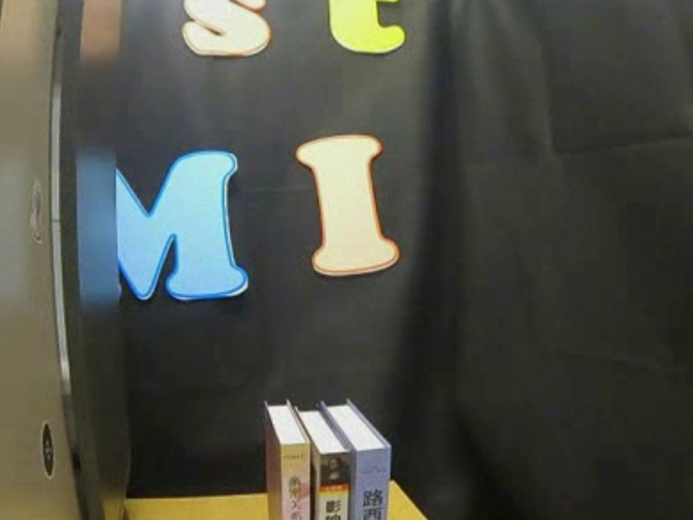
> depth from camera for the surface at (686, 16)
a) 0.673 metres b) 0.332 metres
a) 0.673 metres
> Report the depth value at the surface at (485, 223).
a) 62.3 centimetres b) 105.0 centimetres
b) 105.0 centimetres
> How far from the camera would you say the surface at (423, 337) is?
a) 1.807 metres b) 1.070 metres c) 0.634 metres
b) 1.070 metres
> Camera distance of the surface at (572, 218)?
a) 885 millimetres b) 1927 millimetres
a) 885 millimetres
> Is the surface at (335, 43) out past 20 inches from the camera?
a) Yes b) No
a) Yes
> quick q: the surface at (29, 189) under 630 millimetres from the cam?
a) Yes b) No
a) Yes
